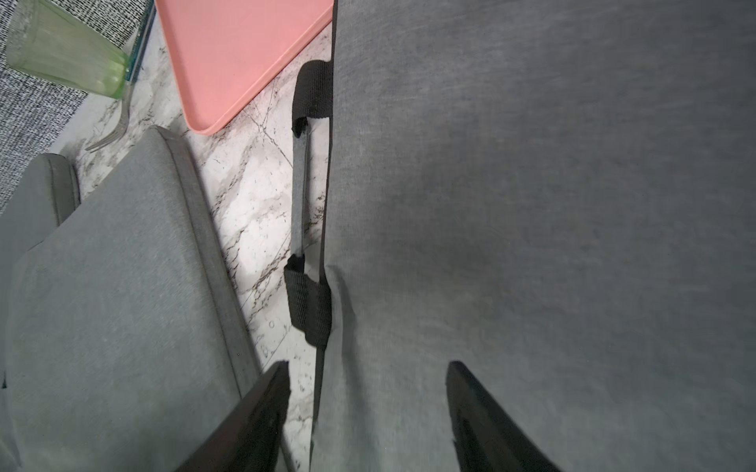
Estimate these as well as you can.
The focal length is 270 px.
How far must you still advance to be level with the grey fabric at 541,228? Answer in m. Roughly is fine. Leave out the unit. 0.05
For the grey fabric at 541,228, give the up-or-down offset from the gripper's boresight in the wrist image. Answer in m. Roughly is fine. 0.04 up
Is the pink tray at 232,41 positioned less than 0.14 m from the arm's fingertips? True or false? False
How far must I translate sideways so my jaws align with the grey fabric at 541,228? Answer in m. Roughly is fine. 0.08 to the right
